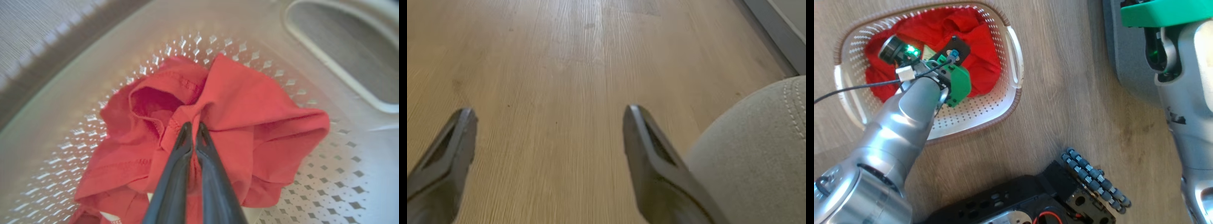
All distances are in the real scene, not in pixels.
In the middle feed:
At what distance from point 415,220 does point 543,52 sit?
782 mm

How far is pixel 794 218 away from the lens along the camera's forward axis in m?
0.235

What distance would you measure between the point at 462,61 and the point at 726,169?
24.46 inches

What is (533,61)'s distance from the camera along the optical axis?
80.6 cm

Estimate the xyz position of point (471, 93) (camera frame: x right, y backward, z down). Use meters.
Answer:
(-0.260, -0.691, -0.033)

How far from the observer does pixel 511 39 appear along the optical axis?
33.57 inches

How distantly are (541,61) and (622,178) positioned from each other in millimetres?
332

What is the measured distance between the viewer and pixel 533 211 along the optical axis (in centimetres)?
54.7

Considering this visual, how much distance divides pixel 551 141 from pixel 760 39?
28.41 inches

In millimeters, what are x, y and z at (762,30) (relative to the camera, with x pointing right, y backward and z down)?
(451, -1129, -242)

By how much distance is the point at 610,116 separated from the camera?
0.727 meters

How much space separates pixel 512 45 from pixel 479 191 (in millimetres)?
396

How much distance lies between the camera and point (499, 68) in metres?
0.763

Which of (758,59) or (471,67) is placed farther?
(758,59)

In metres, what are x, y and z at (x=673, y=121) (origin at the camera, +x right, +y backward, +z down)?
(0.126, -0.753, 0.016)

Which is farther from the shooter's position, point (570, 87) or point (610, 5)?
point (610, 5)

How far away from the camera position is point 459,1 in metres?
0.933

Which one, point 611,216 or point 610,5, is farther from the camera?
point 610,5

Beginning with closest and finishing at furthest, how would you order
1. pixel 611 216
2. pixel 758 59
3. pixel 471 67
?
pixel 611 216
pixel 471 67
pixel 758 59

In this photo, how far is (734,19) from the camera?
45.27 inches

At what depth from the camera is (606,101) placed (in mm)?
756

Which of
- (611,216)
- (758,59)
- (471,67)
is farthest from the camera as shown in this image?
(758,59)

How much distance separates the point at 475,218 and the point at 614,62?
479 millimetres
